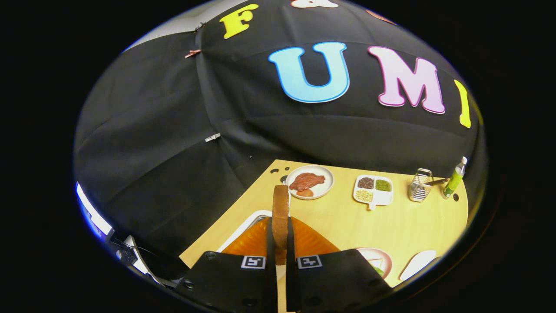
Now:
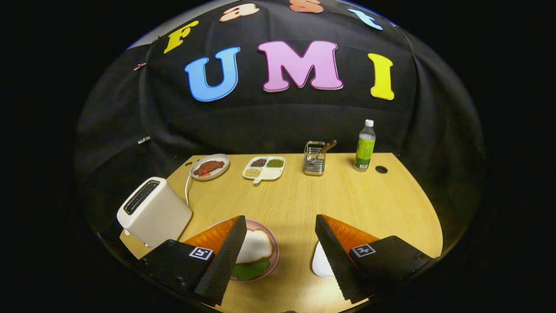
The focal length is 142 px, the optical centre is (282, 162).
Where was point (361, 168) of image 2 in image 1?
[447, 196]
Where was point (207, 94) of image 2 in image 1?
[308, 94]
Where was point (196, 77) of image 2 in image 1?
[289, 70]
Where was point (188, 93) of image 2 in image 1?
[279, 89]
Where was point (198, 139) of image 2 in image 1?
[286, 143]
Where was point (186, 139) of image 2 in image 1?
[267, 140]
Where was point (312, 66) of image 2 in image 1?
[424, 85]
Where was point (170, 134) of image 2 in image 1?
[247, 132]
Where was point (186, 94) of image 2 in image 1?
[275, 90]
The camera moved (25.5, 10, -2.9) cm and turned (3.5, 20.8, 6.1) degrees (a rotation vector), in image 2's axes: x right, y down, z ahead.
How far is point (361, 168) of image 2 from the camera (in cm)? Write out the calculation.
Same point in image 1: (447, 196)
Lens distortion: too large to triangulate
Estimated depth ~ 48.0 cm
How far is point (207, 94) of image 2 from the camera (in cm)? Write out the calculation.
Same point in image 1: (308, 94)
Lens distortion: too large to triangulate
Estimated depth ~ 58.2 cm
